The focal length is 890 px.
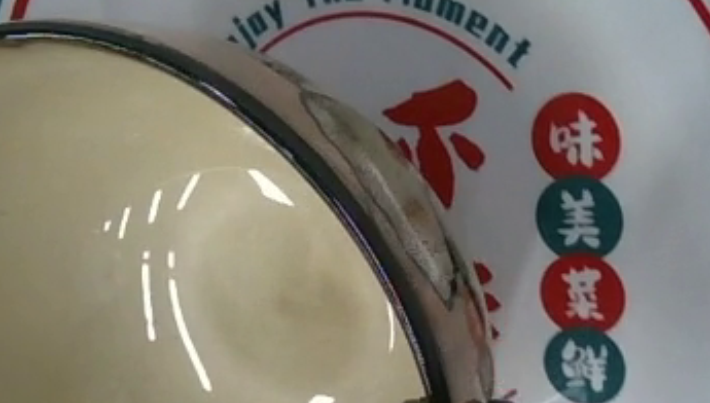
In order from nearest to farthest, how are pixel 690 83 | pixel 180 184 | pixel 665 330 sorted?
pixel 690 83 → pixel 665 330 → pixel 180 184

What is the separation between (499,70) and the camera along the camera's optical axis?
179 mm

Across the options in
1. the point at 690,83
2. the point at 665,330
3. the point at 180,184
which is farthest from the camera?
the point at 180,184

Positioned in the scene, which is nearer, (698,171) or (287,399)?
(698,171)

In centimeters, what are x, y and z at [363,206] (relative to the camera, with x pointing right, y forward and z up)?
(0.1, 12.5, -0.1)

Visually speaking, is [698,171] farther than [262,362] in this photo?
No

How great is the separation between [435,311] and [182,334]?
89mm

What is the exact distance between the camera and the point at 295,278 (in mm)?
195

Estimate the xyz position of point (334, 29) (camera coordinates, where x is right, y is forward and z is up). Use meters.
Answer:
(-0.004, 0.196, 0.036)

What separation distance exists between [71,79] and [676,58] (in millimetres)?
104

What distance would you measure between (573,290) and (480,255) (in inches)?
0.86

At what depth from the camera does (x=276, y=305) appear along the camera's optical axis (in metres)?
0.20

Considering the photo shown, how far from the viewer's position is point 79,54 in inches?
6.04

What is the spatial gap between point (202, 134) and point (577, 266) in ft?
0.26

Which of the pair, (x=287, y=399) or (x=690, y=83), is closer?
(x=690, y=83)

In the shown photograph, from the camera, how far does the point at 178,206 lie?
0.19 meters

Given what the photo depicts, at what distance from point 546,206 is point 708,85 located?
4.4 cm

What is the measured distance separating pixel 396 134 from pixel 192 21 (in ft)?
0.18

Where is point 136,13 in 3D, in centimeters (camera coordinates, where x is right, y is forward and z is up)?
(-4.8, 21.5, 4.2)

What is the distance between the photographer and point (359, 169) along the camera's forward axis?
133 mm

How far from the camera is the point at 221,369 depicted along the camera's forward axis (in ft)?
0.66

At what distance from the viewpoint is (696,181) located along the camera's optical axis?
15.8 cm

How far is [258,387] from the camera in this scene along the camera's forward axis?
199 mm
